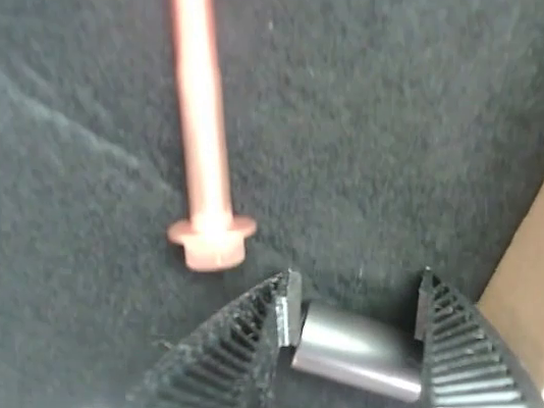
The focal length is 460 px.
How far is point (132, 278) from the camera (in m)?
0.146
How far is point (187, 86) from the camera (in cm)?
12.2
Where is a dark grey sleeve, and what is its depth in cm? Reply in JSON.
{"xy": [354, 353], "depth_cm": 13.0}
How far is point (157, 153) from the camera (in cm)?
13.5
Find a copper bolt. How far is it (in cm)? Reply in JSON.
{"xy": [202, 120], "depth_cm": 12.4}
